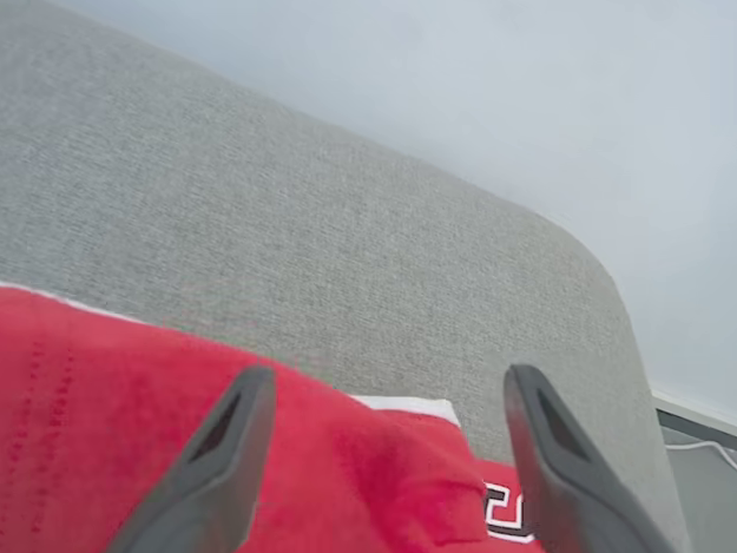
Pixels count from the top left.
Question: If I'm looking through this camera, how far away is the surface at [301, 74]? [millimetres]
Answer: 459 mm

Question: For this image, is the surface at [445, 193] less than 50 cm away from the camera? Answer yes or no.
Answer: yes

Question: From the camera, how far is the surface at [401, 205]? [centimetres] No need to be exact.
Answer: 32 cm

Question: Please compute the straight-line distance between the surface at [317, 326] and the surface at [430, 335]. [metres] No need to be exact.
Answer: 0.06 m

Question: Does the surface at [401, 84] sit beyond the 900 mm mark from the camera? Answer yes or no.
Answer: no

